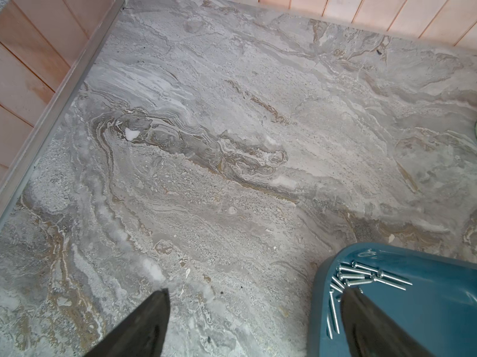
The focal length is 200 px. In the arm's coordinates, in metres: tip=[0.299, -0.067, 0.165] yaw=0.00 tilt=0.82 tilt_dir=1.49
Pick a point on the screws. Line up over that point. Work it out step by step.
Screws: at (361, 277)
Going straight down, the gripper lands at: (245, 273)
Error right in the picture ≈ 0.142 m
Error up in the picture ≈ -0.005 m
Picture right, in the arm's axes = (cos(yaw), sin(yaw)) = (cos(0.00), sin(0.00)) = (1.000, 0.000)
Picture up, in the arm's axes = (-sin(yaw), cos(yaw)) = (0.000, 1.000)
Move = error right * picture right + error up * picture up = 0.142 * (1.000, 0.000) + (-0.005) * (0.000, 1.000) = (0.142, -0.005) m
Goal = tip + move = (0.299, -0.067) + (0.142, -0.005) = (0.441, -0.072) m
Length of the move = sqrt(0.142^2 + (-0.005)^2) = 0.142 m
Lined up before the move (within 0.02 m)? 0.142 >= 0.02, so no
